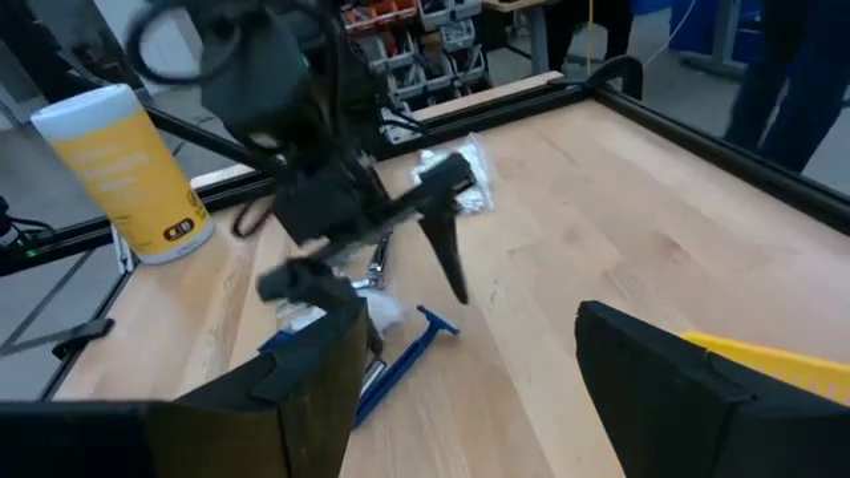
Q: Which way, up or down in its own camera frame, should the end effector shift to point directly at the blue-handled stick? Format: JSON
A: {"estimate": "down"}
Q: Which way, up or down in its own camera frame, should the end effector shift to point directly at the yellow compartmented bin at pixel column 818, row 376? Format: JSON
A: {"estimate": "down"}
Q: With respect to the gripper, is the blue-handled stick located on the left or on the right? Format: JSON
A: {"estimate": "left"}
Q: If I wanted my jaws lined up with the yellow compartmented bin, how far would I slide sideways? Give it in centimetres. Format: JSON Count right as positive.
A: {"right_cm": 19.1}
Q: From where this photo was taken, how far away is the yellow compartmented bin? Give it in centimetres. Format: JSON
A: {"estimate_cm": 21.9}
Q: fingertips to the blue-handled stick, forward component along the gripper's pointing direction only? Give it in centimetres. Format: JSON
A: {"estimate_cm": 18.1}
